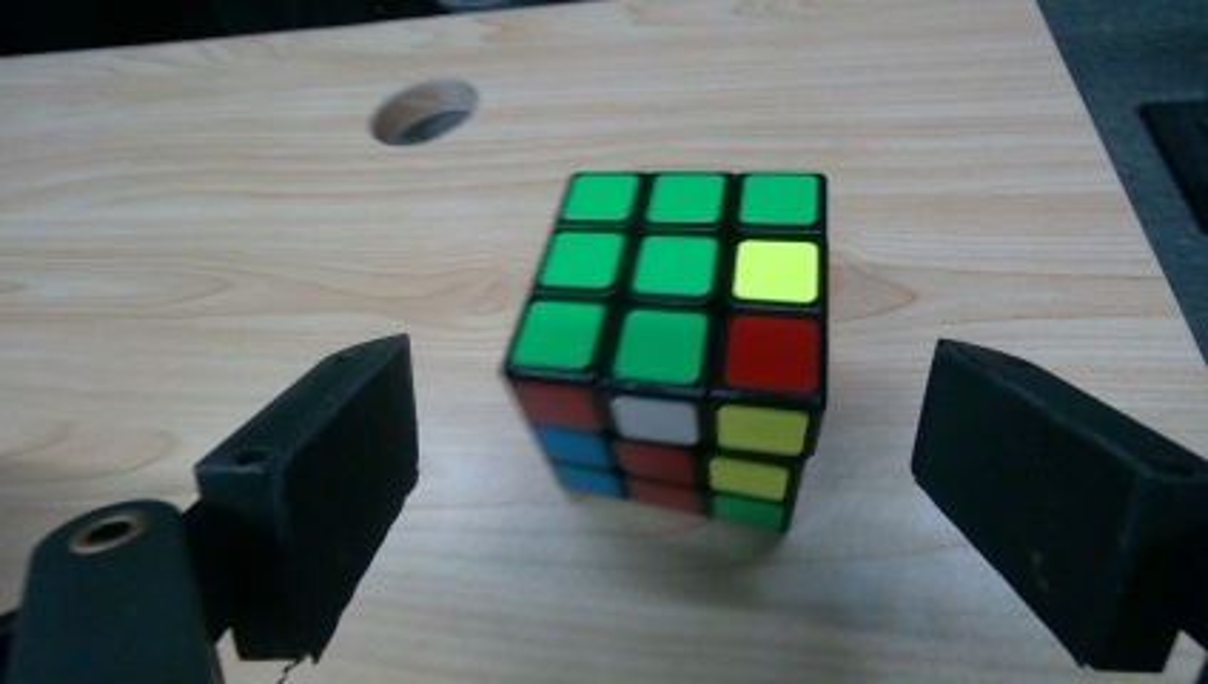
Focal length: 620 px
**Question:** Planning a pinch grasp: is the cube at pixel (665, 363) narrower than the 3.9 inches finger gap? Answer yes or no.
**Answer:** Yes

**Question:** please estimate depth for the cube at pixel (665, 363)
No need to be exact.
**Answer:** 0.11 meters

